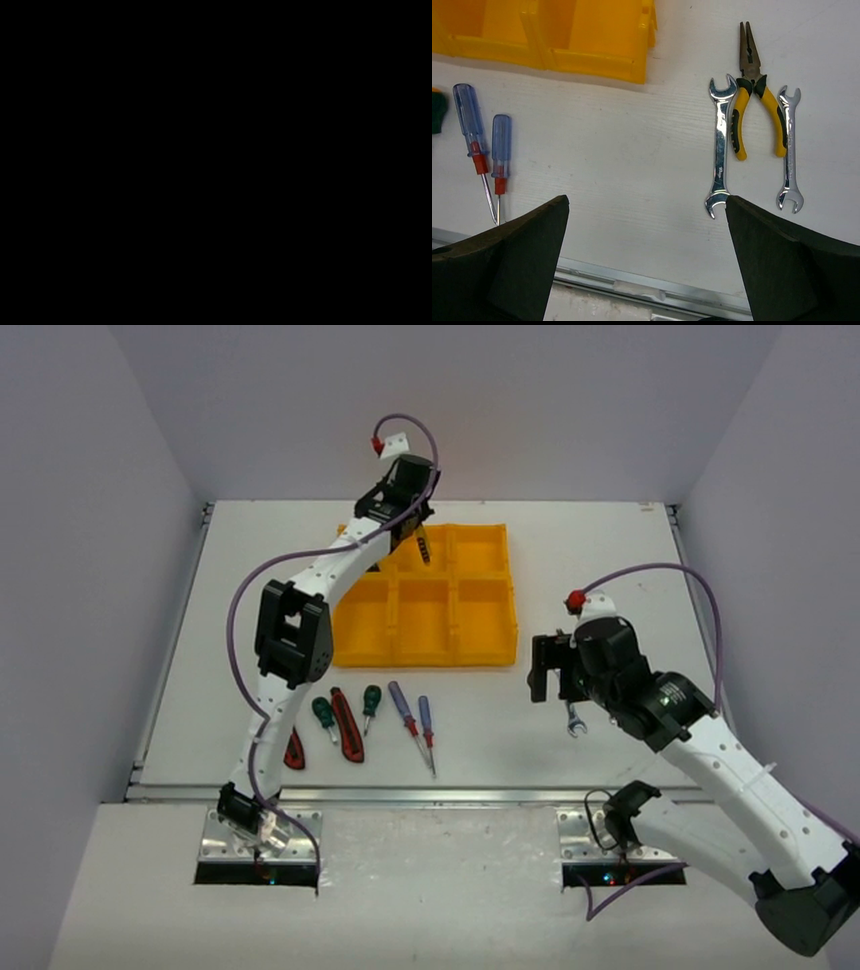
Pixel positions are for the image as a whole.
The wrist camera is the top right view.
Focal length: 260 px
Input: In this picture, how far from the camera is the desk located at (600, 168)? (Unit: mm) Just the number.
Output: 333
Input: Find the real distance, not the image one, between the long wrench located at (719, 150) and the surface at (581, 109). (Unit: mm) Just the number.
Output: 180
Input: How far away from the viewer does the surface at (681, 223) sit? (Unit: mm) Just the number.
Output: 325
Input: Can you estimate how far the desk located at (600, 168) is from the shorter wrench located at (790, 150)? (Unit: mm) Just the number.
Output: 230
Input: How far off is the shorter wrench located at (790, 150) from whoever took this picture? (Unit: mm) Just the number.
Output: 305
Input: Where along the depth axis is the long wrench located at (719, 150), counting from the camera? (Unit: mm) Just the number.
Output: 315
Input: how far away is the surface at (678, 41) from the camera in this shot
(Unit: mm) Just the number.
Output: 319
